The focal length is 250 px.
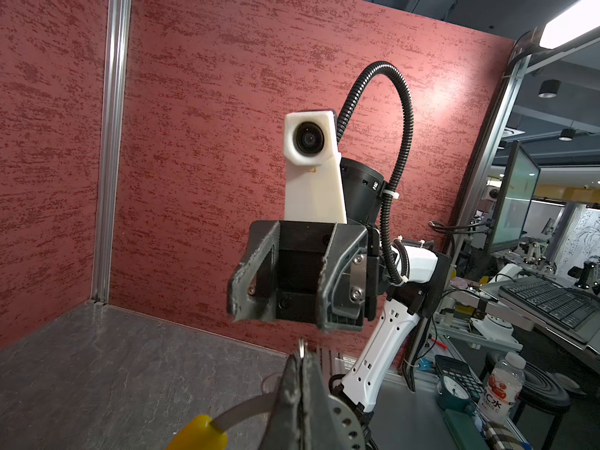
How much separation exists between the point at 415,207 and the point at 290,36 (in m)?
0.552

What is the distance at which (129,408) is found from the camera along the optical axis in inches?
20.39

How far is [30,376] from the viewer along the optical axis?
0.529m

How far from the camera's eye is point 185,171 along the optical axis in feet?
2.461

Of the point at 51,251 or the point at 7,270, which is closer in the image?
the point at 7,270

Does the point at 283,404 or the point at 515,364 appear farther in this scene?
the point at 515,364

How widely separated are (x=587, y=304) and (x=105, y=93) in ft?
4.472

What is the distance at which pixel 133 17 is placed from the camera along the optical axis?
0.677 m

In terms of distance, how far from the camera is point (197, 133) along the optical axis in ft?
2.381

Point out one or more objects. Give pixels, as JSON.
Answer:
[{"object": "yellow sleeve", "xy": [198, 432]}, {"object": "small split ring", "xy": [302, 346]}, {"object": "keyring", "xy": [244, 409]}]

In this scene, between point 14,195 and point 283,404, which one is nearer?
point 283,404

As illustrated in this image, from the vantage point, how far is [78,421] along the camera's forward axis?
0.475 meters

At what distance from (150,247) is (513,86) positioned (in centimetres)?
109.2

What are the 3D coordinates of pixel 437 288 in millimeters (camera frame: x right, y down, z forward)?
(255, 110, 470)

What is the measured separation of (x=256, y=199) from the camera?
2.470ft

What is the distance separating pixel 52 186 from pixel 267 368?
27.09 inches

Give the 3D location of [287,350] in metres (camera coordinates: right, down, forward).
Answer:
(-0.039, 0.379, 0.824)

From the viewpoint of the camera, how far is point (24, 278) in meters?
0.597
